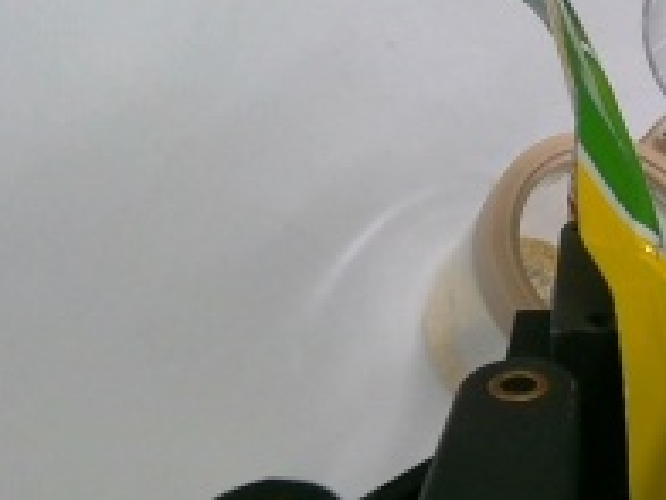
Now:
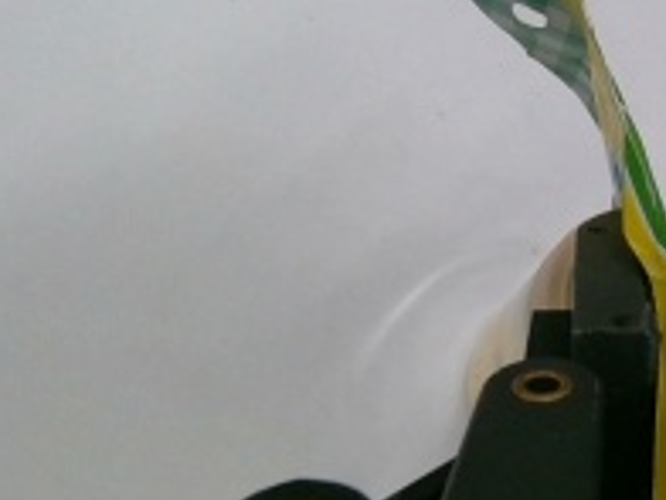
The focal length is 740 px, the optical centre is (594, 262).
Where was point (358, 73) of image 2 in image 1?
[299, 1]
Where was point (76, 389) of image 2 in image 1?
[12, 341]
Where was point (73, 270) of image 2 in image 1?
[0, 218]
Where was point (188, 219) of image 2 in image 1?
[122, 161]
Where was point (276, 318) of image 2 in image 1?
[223, 261]
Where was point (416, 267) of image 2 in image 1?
[369, 204]
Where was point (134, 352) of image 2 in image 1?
[72, 301]
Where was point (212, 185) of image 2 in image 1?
[146, 125]
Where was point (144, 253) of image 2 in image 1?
[77, 198]
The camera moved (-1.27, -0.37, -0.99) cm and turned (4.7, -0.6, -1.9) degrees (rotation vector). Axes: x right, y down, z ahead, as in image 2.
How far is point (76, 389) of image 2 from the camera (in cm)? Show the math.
Match in image 1: (12, 341)
Lens distortion: too large to triangulate
Depth by eye ≈ 24.2 cm
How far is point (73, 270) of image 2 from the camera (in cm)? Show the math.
Match in image 1: (0, 218)
Lens distortion: too large to triangulate
Depth by eye ≈ 25.6 cm
